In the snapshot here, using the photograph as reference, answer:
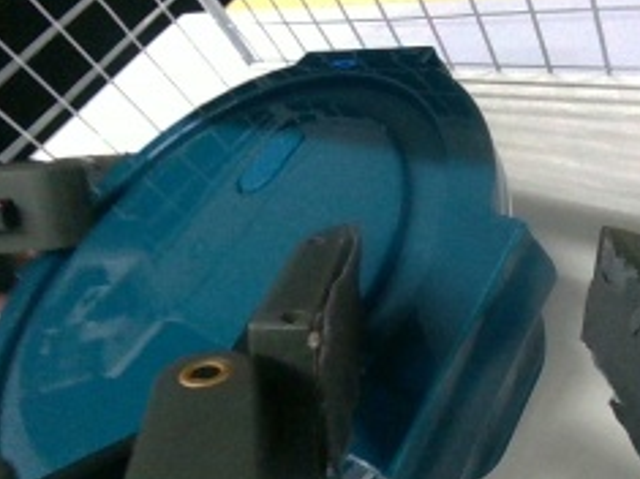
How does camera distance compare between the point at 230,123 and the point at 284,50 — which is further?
the point at 284,50

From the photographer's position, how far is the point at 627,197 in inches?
6.65

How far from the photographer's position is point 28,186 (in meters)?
0.184

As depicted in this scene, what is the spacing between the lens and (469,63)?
257 millimetres

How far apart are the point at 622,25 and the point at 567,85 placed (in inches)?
1.50

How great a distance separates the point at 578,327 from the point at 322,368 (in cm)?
11.1

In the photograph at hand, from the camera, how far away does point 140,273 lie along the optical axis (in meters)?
0.180

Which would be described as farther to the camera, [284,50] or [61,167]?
[284,50]

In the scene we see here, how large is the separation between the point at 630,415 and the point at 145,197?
0.162m

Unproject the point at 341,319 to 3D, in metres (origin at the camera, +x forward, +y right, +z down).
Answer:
(0.079, 0.003, 0.011)

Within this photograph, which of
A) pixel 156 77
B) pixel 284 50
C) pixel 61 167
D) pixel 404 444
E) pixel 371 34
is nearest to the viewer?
pixel 404 444

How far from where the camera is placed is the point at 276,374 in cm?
6.9

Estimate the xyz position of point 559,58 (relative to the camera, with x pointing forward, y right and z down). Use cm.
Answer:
(22.6, 9.6, -7.3)

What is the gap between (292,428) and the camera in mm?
70

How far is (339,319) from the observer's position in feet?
0.252

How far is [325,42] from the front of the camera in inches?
13.40

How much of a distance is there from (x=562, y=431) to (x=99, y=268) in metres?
0.141

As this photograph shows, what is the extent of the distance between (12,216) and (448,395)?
0.489 ft

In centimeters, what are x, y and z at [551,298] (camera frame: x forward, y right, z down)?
(16.5, 6.8, 1.7)

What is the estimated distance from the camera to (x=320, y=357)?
0.069 meters

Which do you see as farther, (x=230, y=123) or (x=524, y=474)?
(x=230, y=123)

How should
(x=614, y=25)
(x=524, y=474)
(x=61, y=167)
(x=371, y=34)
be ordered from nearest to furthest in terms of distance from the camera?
1. (x=524, y=474)
2. (x=61, y=167)
3. (x=614, y=25)
4. (x=371, y=34)

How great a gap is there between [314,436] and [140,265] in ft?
0.406
